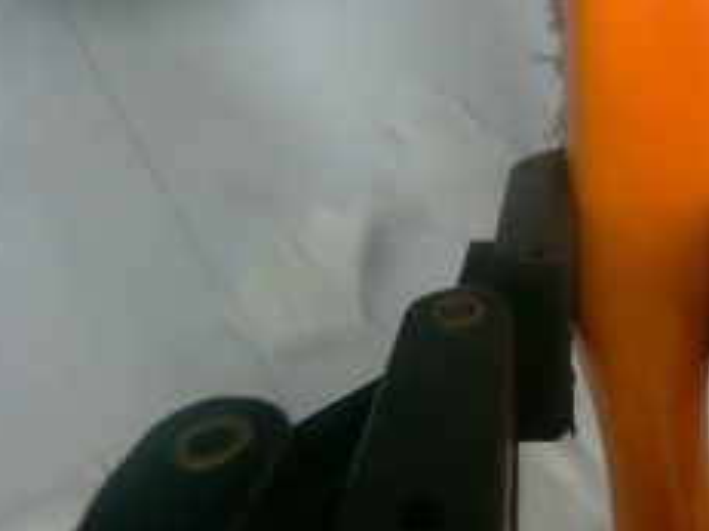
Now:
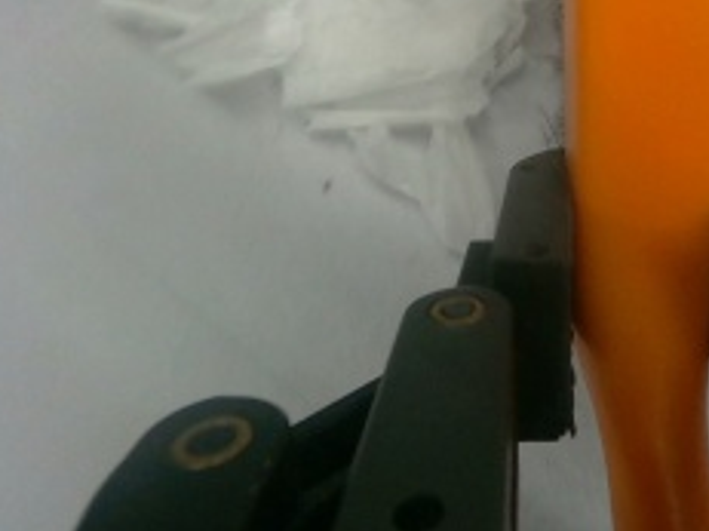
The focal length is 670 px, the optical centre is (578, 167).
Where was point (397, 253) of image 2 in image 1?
out of view
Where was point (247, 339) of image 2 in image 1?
out of view
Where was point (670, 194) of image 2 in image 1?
moved
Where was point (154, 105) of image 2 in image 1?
out of view
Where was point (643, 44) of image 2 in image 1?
moved
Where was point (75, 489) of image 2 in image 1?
out of view
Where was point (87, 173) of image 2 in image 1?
out of view
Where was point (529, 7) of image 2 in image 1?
out of view
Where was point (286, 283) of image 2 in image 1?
out of view
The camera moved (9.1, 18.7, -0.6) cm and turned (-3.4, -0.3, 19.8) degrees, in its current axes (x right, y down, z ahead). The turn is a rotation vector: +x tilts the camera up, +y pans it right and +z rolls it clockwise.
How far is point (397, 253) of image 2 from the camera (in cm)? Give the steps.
In image 1: out of view, so can't triangulate
Depth by eye ≈ 16.5 cm
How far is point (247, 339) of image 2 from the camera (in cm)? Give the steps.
In image 1: out of view, so can't triangulate
Depth by eye ≈ 16.1 cm
